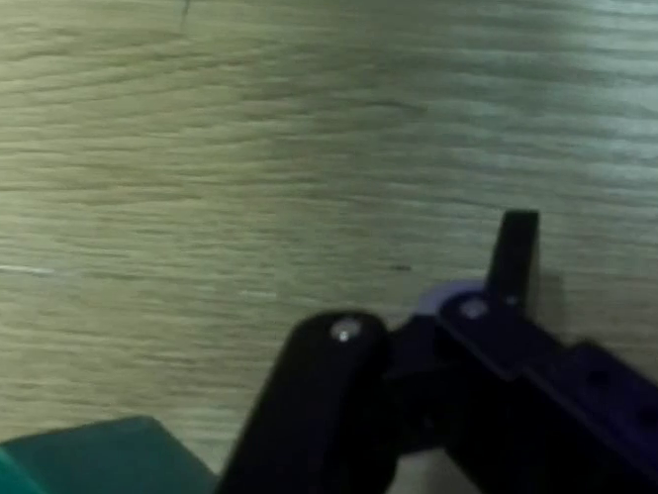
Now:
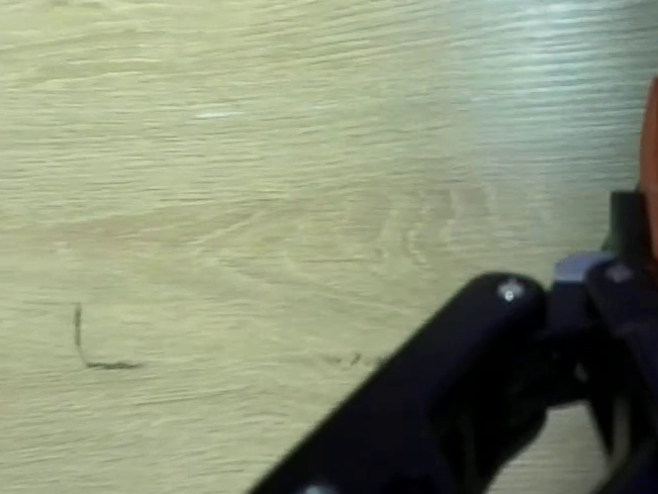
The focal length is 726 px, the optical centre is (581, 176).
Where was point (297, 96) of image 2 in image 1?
out of view
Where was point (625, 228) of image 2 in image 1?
on the gripper
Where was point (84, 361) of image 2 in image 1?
out of view
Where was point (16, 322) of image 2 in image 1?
out of view
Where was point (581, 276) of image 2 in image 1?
on the gripper
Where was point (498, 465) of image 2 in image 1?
on the gripper
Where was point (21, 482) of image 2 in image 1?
out of view
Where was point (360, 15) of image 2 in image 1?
out of view
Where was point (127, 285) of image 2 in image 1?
out of view
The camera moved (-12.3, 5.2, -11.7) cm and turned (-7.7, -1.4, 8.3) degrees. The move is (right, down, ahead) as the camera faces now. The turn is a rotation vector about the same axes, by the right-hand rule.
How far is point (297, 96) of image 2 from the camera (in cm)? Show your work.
Match in image 1: out of view, so can't triangulate
Estimated depth ≈ 32.0 cm
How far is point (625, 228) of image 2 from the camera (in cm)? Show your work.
Match in image 1: it moves with the camera, so can't triangulate
Estimated depth ≈ 14.8 cm
